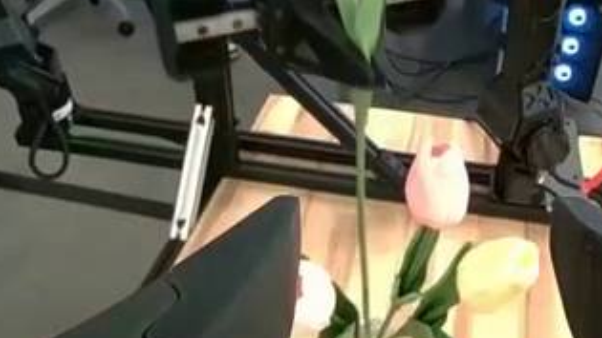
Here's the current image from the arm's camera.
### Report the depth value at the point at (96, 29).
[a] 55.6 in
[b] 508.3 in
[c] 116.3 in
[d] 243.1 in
c

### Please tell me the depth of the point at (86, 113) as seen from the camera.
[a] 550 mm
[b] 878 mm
b

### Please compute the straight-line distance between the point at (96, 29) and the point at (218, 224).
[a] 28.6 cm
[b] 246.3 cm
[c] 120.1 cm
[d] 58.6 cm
b

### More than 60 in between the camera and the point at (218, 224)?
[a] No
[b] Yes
a

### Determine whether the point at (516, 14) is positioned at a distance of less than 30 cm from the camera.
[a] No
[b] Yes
a

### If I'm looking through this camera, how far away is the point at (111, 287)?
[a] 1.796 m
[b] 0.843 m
a

